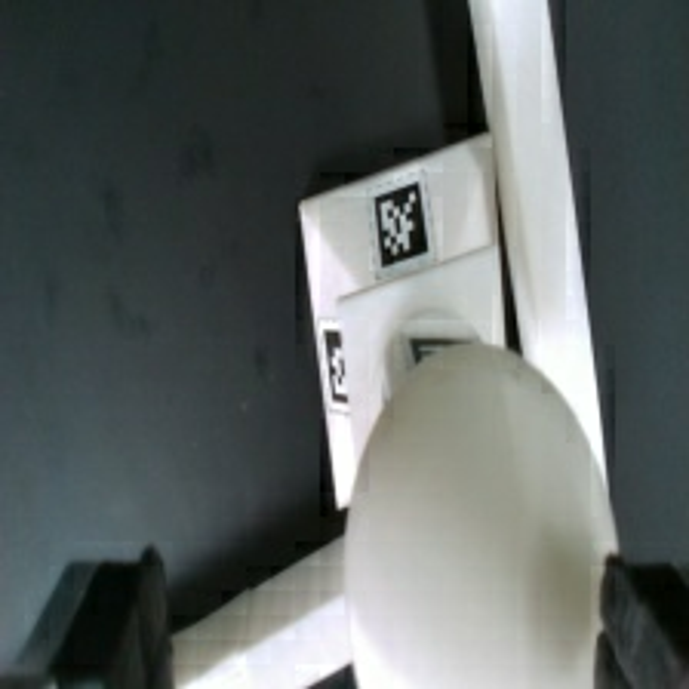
- How far does the camera sit from the point at column 287, row 296?
- About 9.0 in from the camera.
- what depth is the point at column 124, row 290 at
- 9.0 in or so.
- How far is the point at column 287, row 296 from the point at column 164, row 413?
- Roughly 2.7 in.
- what is the distance from camera to the point at column 382, row 259 minus the distance to the point at column 487, row 496
- About 4.1 in.
- How far is the point at column 315, row 93 from me, looking through this camera?
- I'd say 8.4 in.
- Calculate the distance from the point at column 653, row 315 to the point at column 315, row 93.
- I'd say 6.6 in.
- Quick one: depth of the point at column 653, row 315?
- It's roughly 9.1 in from the lens.
